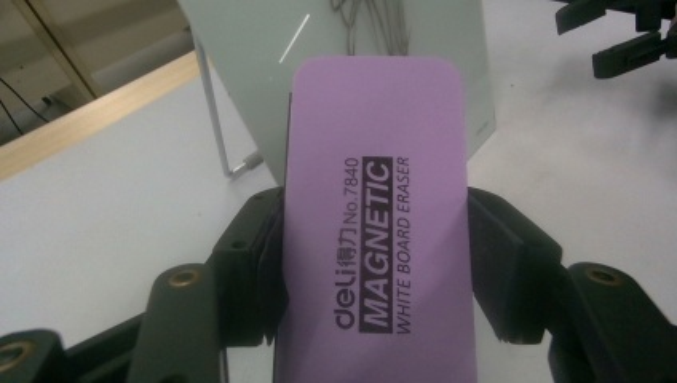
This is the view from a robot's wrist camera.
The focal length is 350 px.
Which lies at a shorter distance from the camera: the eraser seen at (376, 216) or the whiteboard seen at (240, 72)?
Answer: The eraser.
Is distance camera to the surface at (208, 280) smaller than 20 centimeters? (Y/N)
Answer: Y.
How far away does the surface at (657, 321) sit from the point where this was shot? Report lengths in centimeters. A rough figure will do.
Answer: 5 centimeters.
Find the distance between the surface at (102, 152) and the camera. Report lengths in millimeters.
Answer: 334 millimeters.
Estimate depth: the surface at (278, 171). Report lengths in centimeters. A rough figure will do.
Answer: 17 centimeters.
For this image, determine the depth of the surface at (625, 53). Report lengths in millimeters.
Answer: 259 millimeters.
